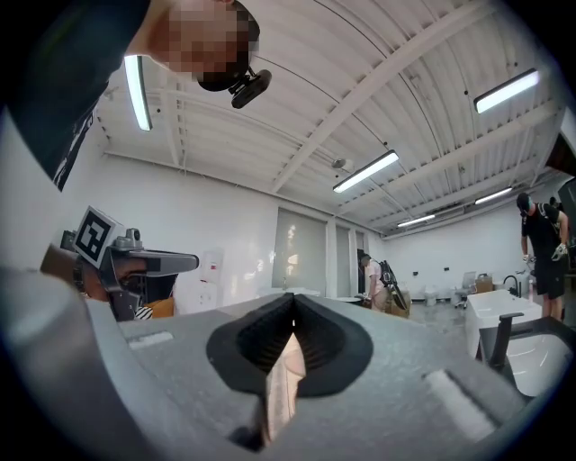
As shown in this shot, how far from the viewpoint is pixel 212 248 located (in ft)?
7.33

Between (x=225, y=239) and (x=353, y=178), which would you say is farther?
(x=225, y=239)

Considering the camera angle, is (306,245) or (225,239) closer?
(225,239)

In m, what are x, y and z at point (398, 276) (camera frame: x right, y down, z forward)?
(4.293, 2.009, 4.444)

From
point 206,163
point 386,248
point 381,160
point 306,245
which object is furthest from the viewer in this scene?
point 386,248

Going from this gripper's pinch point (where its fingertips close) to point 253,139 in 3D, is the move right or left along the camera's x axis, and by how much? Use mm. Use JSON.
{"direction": "left", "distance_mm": 576}

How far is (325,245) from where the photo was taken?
3771 mm

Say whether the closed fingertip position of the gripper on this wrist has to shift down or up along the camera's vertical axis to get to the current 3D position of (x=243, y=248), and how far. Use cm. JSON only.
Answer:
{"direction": "down", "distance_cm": 37.1}

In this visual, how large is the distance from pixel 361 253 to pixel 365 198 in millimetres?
2390

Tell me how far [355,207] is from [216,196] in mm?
3262

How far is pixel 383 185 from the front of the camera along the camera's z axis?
262.6cm

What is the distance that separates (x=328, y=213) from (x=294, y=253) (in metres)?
1.61

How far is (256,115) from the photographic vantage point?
4.472 feet

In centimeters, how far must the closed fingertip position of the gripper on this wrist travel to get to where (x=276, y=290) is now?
267.0

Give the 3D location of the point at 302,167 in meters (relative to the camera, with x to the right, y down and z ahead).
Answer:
(0.218, -1.116, 2.407)

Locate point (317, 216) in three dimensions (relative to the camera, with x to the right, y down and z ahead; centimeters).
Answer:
(72.2, -28.5, 370.4)

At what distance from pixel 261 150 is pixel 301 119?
2.813 ft

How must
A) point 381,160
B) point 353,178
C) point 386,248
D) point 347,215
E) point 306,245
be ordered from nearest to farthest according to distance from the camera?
point 381,160
point 353,178
point 306,245
point 347,215
point 386,248

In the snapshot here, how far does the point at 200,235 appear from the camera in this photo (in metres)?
2.18

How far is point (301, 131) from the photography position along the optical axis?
170.8 centimetres

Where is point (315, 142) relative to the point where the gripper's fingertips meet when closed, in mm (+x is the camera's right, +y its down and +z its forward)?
(333, -1183, 1535)

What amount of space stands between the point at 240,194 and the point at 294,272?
2.13 meters

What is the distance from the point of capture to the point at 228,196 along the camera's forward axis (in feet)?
8.53

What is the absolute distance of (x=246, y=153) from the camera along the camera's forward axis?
213.1 centimetres

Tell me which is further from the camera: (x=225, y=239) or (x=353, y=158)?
(x=225, y=239)

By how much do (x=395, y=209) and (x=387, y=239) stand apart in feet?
6.28

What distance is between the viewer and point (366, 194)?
299.6cm
